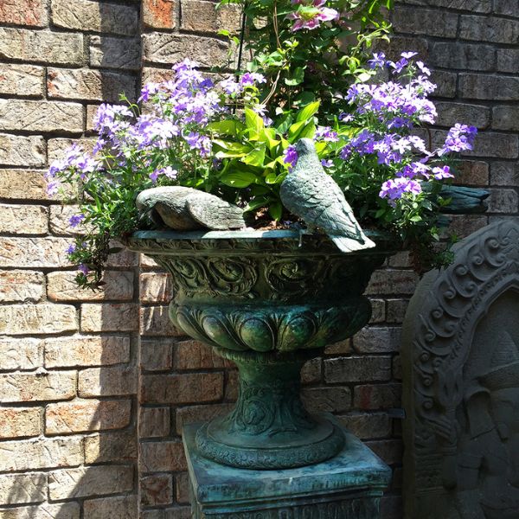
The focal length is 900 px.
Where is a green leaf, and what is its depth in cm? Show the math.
Location: (238, 179)
Opposite edges: (220, 179), (257, 178)
Span in pixels = √((257 - 220)² + (179 - 178)²) = 37 px
Physical span ≈ 7.1 cm
Distance = focal length · physical span / span in pixels = 900 · 7.1 / 37 = 172.7 cm
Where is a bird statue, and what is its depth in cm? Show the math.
Location: (321, 201)
Opposite edges: (296, 144), (355, 250)
Span in pixels = √((355 - 296)² + (250 - 144)²) = 121 px
Physical span ≈ 21.0 cm
Distance = focal length · physical span / span in pixels = 900 · 21.0 / 121 = 156.2 cm
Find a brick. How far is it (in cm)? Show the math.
Location: (89, 85)
Opposite edges: (47, 82), (135, 87)
Span in pixels = √((135 - 47)² + (87 - 82)²) = 88 px
Physical span ≈ 21.3 cm
Distance = focal length · physical span / span in pixels = 900 · 21.3 / 88 = 217.8 cm
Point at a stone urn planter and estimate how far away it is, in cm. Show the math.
Location: (265, 329)
Opposite edges: (249, 231), (288, 467)
Span in pixels = √((288 - 249)² + (467 - 231)²) = 239 px
Physical span ≈ 45.8 cm
Distance = focal length · physical span / span in pixels = 900 · 45.8 / 239 = 172.5 cm
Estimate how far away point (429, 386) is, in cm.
229.0
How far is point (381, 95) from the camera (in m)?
1.724
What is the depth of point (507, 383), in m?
2.360
